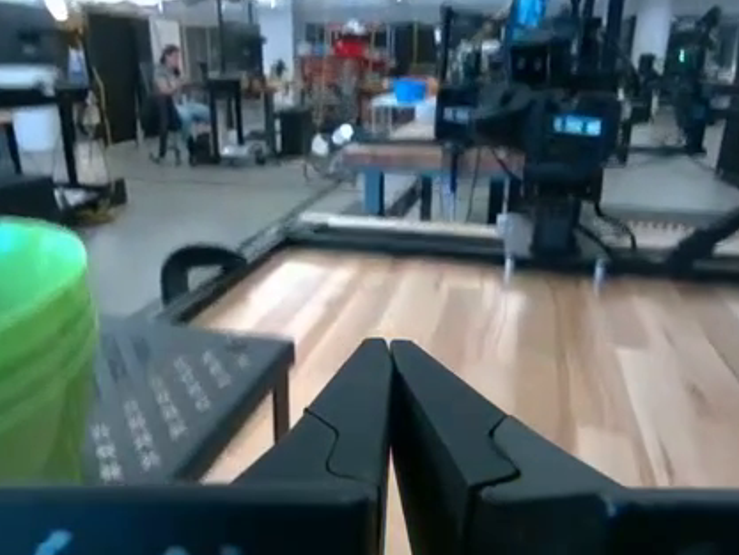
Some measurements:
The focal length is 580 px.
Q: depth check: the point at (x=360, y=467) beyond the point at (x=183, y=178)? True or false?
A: false
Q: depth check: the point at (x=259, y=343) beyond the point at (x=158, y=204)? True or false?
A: false
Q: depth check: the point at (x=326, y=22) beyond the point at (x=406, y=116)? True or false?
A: true
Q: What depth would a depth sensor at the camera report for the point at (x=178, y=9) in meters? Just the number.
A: 5.08
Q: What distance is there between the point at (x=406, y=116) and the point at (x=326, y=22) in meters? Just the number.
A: 3.18
